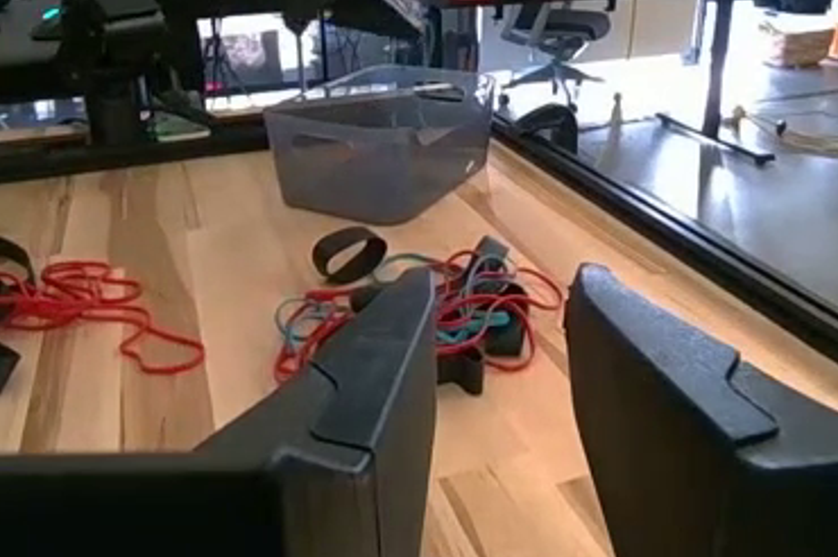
left or right from the gripper to the grey basket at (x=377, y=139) - left
the grey basket offset from fingertips along pointing direction - 424 millimeters
